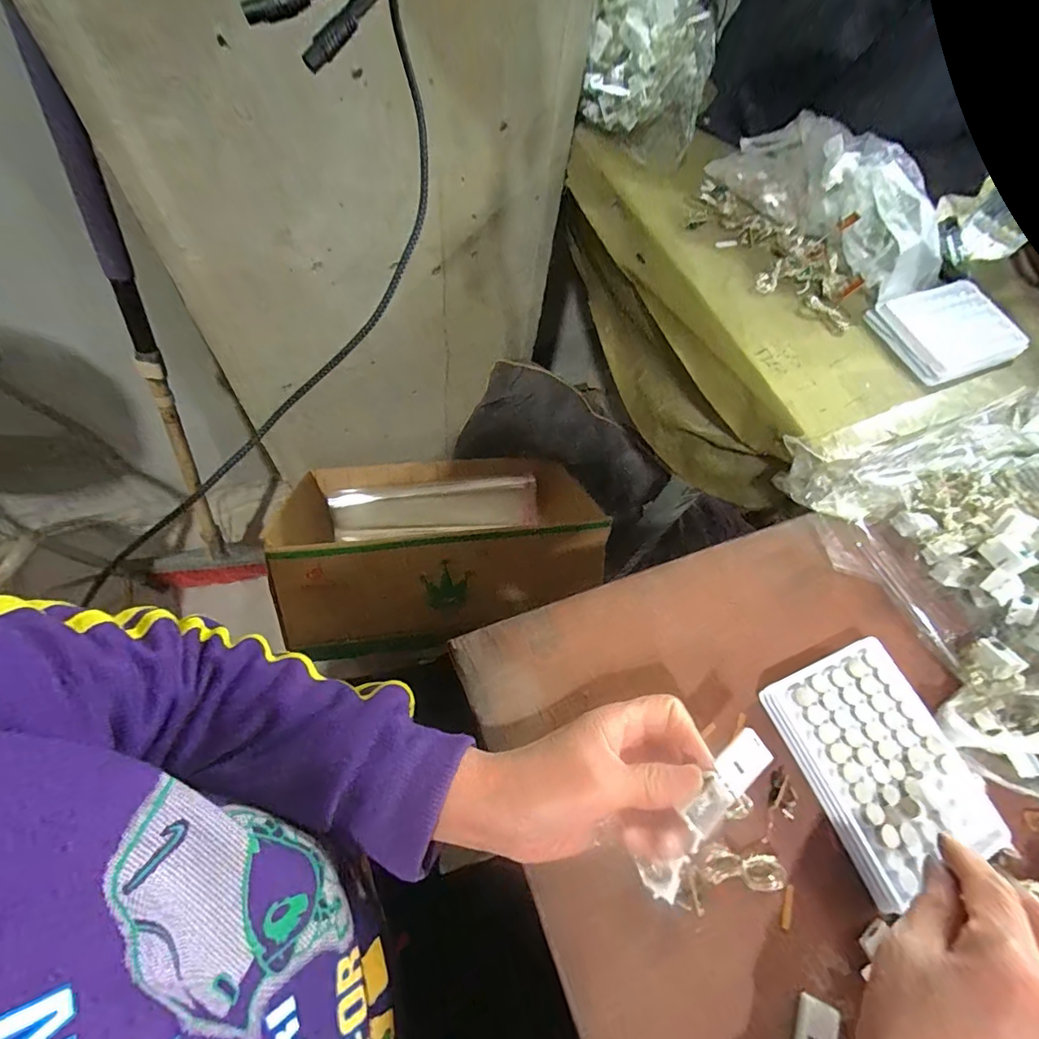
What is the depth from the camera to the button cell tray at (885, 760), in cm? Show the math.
Opposite edges: (776, 681), (906, 910)
True size parallel to the image plane ≈ 16.5 cm
Size in pixels = √((906 - 776)² + (910 - 681)²) = 263 px
Focal length ≈ 490 px
Distance = focal length · true size / size in pixels = 490 · 16.5 / 263 = 30.7 cm
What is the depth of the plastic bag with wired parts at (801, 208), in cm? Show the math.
Opposite edges: (730, 240), (910, 155)
True size parallel to the image plane ≈ 19.3 cm
Size in pixels = √((910 - 730)² + (240 - 155)²) = 199 px
Distance = focal length · true size / size in pixels = 490 · 19.3 / 199 = 47.5 cm
